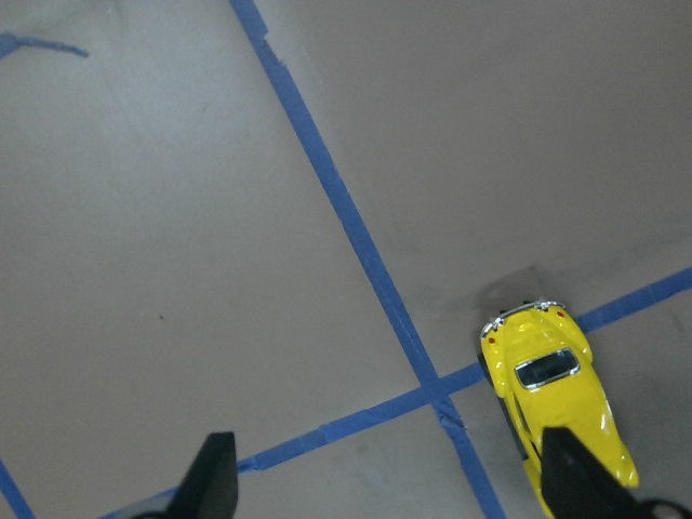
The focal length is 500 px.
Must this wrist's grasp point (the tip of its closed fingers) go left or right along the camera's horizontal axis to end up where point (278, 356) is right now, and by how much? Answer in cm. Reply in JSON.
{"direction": "left", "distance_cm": 4.9}

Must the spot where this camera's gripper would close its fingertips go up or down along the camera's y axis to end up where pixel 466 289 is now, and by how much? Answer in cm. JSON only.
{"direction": "up", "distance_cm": 4.4}

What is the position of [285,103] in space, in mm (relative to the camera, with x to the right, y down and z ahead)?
(-32, -73, 238)

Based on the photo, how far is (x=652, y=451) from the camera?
25.5cm

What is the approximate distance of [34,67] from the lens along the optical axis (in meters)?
0.24

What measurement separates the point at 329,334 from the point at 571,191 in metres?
0.14

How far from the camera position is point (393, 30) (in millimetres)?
230

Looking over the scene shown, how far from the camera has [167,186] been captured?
0.813 feet

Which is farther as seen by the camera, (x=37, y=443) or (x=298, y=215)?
(x=37, y=443)

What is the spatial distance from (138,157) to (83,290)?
0.08m

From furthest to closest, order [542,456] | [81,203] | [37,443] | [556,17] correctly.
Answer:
[37,443], [81,203], [556,17], [542,456]

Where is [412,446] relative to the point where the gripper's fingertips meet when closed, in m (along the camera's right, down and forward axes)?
(0.021, 0.039, 0.102)

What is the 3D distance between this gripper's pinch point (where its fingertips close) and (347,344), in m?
0.10

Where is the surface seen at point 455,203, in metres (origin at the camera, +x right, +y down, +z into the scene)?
(0.050, -0.025, 0.241)

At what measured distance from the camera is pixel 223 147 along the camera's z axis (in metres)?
0.24

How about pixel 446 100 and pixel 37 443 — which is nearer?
pixel 446 100

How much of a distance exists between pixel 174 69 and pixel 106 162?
0.188 ft

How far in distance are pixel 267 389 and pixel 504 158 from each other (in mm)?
166

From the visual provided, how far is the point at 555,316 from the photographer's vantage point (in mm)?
233

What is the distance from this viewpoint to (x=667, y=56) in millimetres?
225

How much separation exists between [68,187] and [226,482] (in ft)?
0.61

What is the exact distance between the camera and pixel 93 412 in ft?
0.88

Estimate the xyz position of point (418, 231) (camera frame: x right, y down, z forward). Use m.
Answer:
(0.032, -0.012, 0.244)

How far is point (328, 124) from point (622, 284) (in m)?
0.16

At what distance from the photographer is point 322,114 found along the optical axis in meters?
0.24

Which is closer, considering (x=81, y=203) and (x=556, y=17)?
(x=556, y=17)

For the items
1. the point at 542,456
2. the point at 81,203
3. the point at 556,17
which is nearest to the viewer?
the point at 542,456
